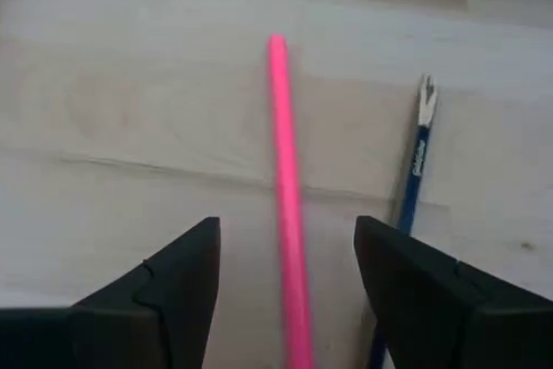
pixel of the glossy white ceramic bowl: No glossy white ceramic bowl in view.
the smooth pink stick at <285, 180> from gripper fingertips: 0.028 metres.
lateral move to align with the glossy blue pen at <415, 169>: Right 0.050 metres.
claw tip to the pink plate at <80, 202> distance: No pink plate in this image.
